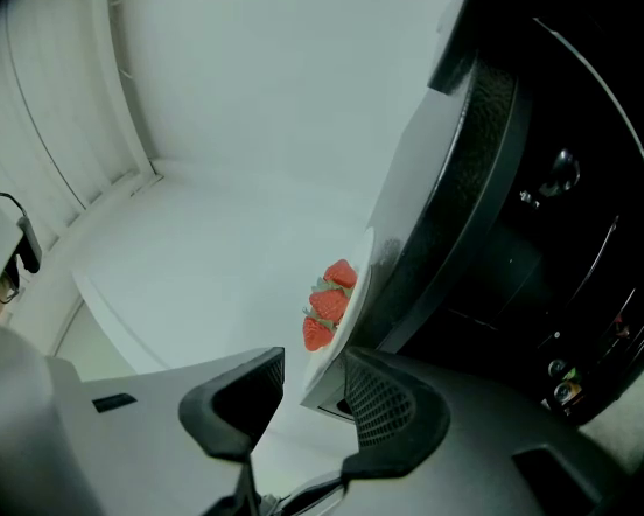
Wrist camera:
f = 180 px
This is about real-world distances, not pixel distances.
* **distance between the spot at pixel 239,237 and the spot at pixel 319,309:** 78cm
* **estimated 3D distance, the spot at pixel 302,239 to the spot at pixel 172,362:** 75cm
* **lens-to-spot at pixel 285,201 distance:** 89cm
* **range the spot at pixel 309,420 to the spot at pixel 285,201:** 95cm
